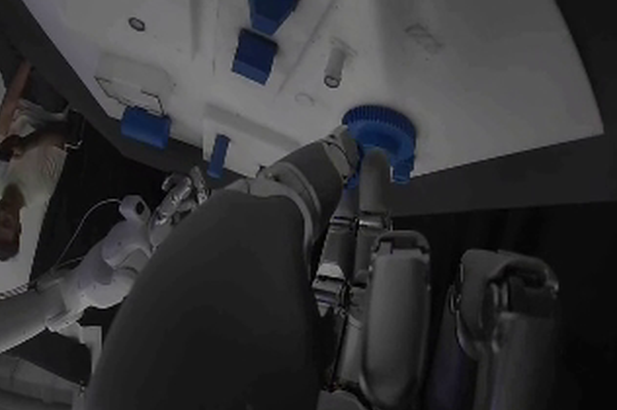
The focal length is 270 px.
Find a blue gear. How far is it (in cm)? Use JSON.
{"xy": [373, 125], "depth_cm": 15.8}
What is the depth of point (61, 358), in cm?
121.7
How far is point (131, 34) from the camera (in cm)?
13.8
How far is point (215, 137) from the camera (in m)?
0.27
